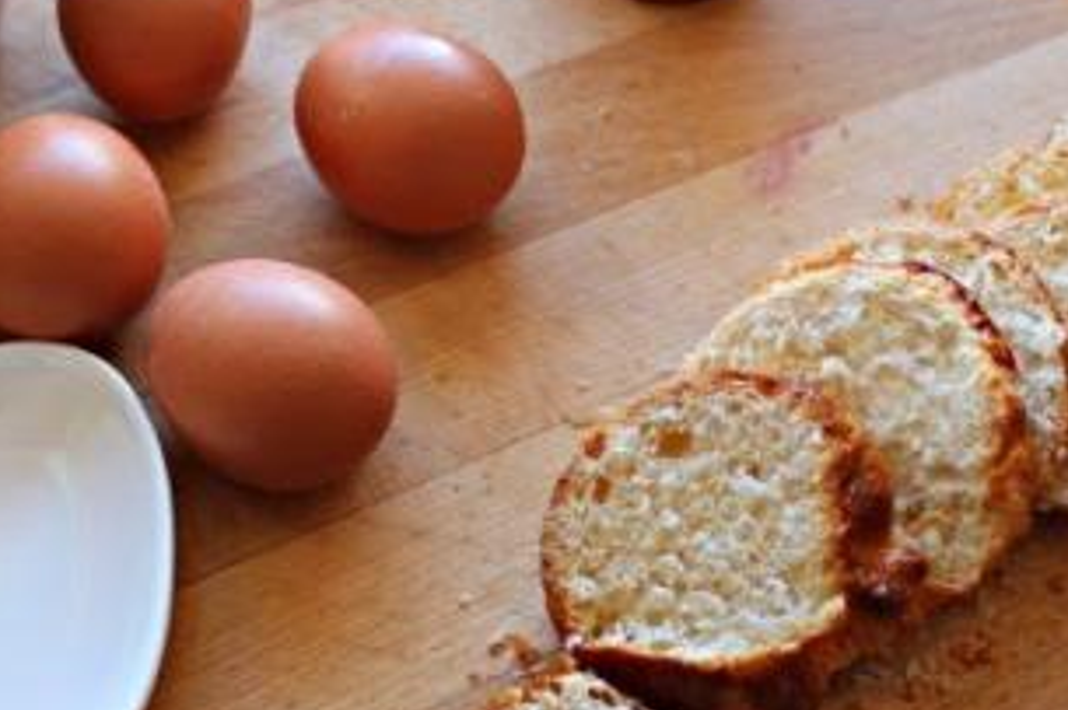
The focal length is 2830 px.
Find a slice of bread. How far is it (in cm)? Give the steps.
Location: (723, 550)
Opposite edges: (565, 641), (877, 459)
Size in pixels = sqrt((877 - 565)^2 + (641 - 459)^2) = 361 px
Actual size: about 7.4 cm
Depth = focal length * actual size / size in pixels = 2830 * 7.4 / 361 = 58.0 cm
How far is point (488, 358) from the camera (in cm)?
63.4
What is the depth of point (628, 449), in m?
0.59
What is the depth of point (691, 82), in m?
0.69
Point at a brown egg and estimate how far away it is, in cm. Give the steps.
Location: (271, 372)
Opposite edges: (155, 309), (386, 431)
Size in pixels = sqrt((386 - 155)^2 + (431 - 309)^2) = 261 px
Actual size: about 5.4 cm
Depth = focal length * actual size / size in pixels = 2830 * 5.4 / 261 = 58.6 cm
